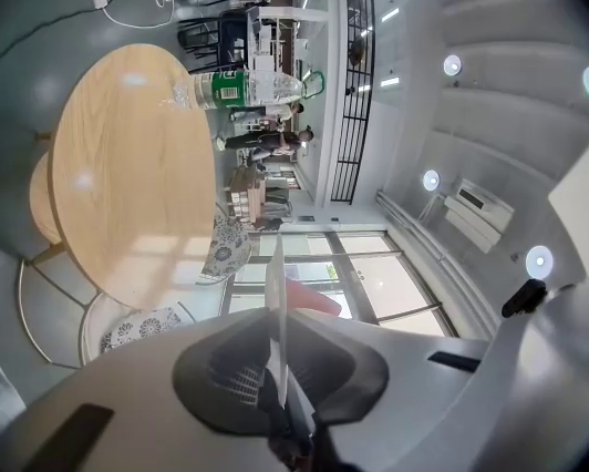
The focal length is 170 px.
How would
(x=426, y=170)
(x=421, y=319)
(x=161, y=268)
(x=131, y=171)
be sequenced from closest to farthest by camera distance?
(x=131, y=171)
(x=161, y=268)
(x=421, y=319)
(x=426, y=170)

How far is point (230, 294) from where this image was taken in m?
2.875

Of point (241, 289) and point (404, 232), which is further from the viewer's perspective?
point (404, 232)

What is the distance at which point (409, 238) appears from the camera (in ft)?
12.645

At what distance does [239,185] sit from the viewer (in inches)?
119.17

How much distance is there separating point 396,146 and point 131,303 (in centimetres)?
558.6

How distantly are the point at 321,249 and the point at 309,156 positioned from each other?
3.287 metres

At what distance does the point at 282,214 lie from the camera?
3972 millimetres

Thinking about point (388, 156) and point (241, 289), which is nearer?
point (241, 289)

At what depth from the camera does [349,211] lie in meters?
4.738

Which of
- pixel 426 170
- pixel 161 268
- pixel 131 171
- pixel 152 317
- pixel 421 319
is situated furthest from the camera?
pixel 426 170

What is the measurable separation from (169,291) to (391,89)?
5611 mm

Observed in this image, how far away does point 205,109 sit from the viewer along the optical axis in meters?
0.287

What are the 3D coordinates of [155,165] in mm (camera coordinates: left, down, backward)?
(250, -127, -228)

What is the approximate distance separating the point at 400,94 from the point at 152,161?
552.1 cm

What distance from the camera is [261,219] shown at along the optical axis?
12.171 ft

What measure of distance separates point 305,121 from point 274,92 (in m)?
5.557

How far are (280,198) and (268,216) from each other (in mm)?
665

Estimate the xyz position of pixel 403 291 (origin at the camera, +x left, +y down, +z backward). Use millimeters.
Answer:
(-2238, 1154, -3069)

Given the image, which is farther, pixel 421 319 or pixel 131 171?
pixel 421 319

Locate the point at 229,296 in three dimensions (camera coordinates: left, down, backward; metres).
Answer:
(1.170, 1.123, -2.836)

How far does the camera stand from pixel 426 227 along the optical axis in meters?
3.810

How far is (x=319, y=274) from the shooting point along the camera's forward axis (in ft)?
10.859
